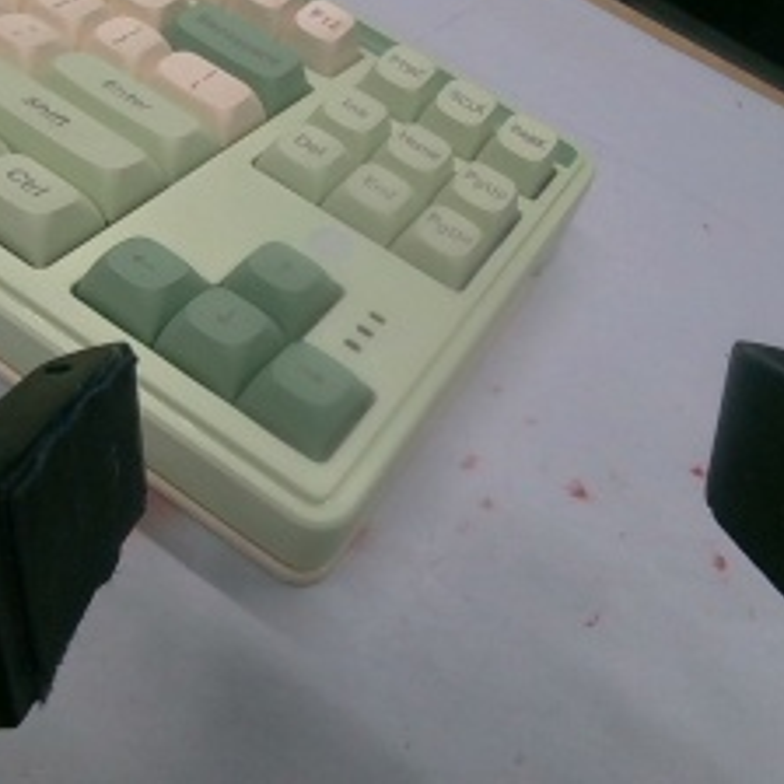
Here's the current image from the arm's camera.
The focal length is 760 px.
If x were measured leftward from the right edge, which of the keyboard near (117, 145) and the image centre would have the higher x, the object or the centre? the object
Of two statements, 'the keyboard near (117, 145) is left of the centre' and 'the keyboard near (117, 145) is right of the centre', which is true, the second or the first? the first
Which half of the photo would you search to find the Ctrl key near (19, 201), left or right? left
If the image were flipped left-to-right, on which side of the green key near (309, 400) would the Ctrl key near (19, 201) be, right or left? right
